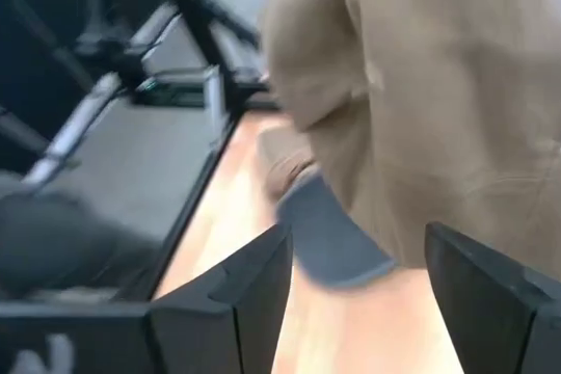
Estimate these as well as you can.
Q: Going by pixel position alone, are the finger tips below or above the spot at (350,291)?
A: The finger tips appear above the spot at (350,291) in the picture.
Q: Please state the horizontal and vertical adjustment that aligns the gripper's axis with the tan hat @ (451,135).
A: Move the gripper 3.5 centimeters right and 3.0 centimeters up.
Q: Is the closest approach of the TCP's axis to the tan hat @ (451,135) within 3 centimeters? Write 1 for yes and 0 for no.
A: 0
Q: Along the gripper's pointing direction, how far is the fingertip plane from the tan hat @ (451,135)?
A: Around 2.6 centimeters forward.
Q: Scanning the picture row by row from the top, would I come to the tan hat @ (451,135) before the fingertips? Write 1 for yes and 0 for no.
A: 1.
